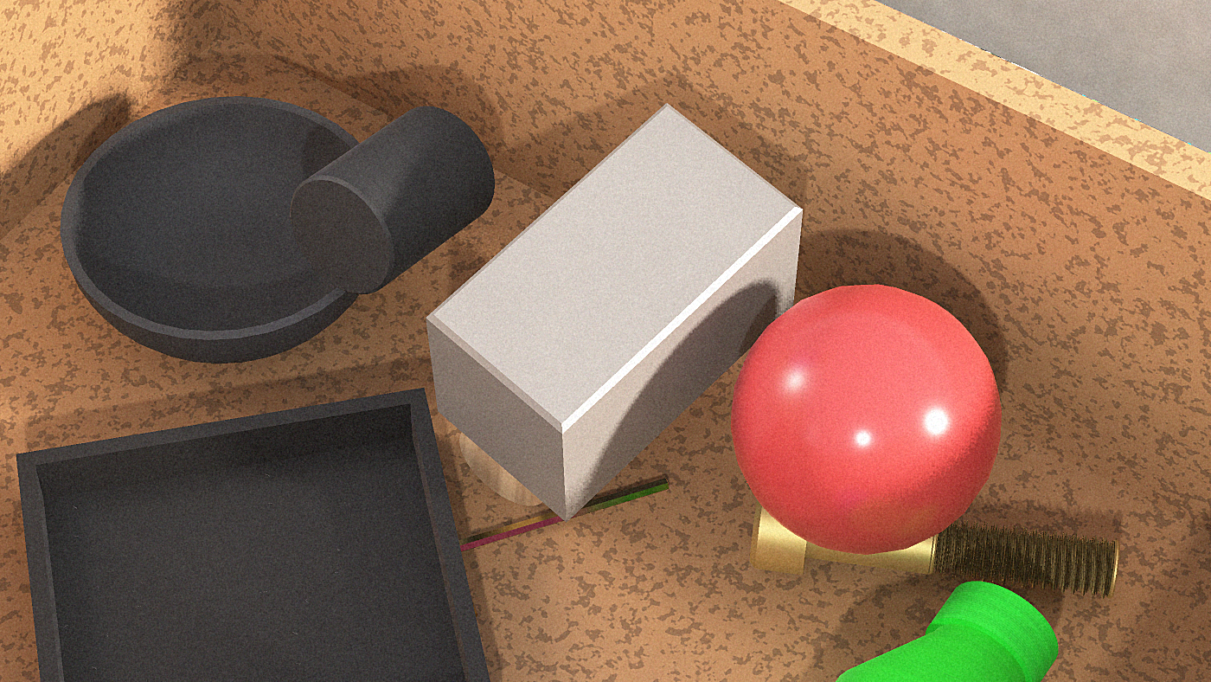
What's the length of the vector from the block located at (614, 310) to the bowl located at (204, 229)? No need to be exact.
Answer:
About 17 cm.
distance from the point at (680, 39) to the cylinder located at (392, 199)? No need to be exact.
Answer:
About 9 cm.
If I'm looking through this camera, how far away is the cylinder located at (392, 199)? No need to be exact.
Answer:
74 cm or so.
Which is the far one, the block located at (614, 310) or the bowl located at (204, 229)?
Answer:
The bowl lies farther out.
